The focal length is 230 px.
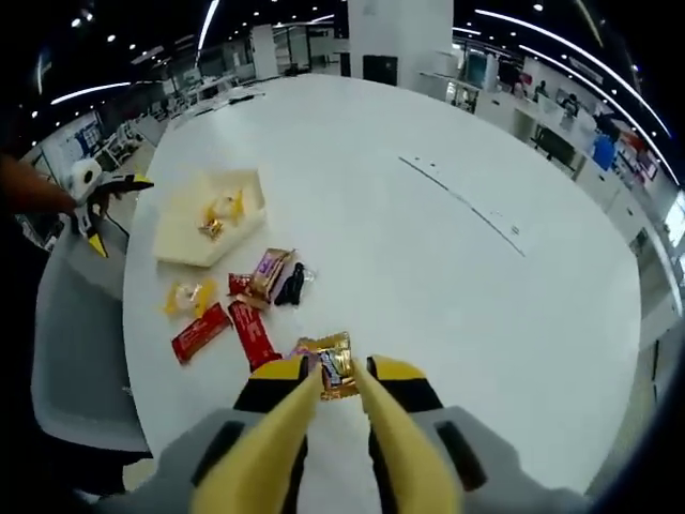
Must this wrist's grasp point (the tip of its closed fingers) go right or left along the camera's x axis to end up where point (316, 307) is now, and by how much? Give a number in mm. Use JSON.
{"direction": "left", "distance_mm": 36}

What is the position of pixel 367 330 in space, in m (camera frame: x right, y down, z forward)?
(0.028, 0.072, 0.218)

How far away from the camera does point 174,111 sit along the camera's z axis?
3.51 meters

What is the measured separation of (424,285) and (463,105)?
362.7 centimetres

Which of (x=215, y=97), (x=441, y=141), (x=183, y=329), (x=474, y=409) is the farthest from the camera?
(x=215, y=97)

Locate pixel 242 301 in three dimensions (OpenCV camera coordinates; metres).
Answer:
(-0.106, 0.046, 0.226)

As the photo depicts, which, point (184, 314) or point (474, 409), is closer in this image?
point (474, 409)

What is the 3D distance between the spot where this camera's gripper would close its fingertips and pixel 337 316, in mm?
102

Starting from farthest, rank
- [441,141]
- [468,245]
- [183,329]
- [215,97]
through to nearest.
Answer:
[215,97] → [441,141] → [468,245] → [183,329]

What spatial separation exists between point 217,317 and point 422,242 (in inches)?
10.40

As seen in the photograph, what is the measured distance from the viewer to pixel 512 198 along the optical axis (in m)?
0.34

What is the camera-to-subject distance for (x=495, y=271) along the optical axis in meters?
0.25

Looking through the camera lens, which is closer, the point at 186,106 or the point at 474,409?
the point at 474,409

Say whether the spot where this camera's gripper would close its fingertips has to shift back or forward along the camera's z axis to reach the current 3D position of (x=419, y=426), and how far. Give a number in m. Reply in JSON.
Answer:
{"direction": "back", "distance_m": 0.076}

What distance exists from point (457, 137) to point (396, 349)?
58.1 cm

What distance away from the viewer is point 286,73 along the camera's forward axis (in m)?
4.49

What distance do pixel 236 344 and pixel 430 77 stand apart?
3128 millimetres

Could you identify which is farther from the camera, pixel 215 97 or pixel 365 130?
pixel 215 97

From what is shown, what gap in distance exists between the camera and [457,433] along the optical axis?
0.146ft

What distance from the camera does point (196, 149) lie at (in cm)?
53.9

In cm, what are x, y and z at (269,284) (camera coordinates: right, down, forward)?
(-7.4, 2.7, 22.9)

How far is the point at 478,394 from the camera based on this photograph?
0.16 meters

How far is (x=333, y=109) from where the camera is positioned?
628mm

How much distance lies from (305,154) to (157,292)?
379 millimetres

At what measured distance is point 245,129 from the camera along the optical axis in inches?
22.90

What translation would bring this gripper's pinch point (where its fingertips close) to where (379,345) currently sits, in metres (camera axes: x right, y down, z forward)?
(0.028, 0.030, 0.080)

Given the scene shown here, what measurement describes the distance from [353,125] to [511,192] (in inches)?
16.58
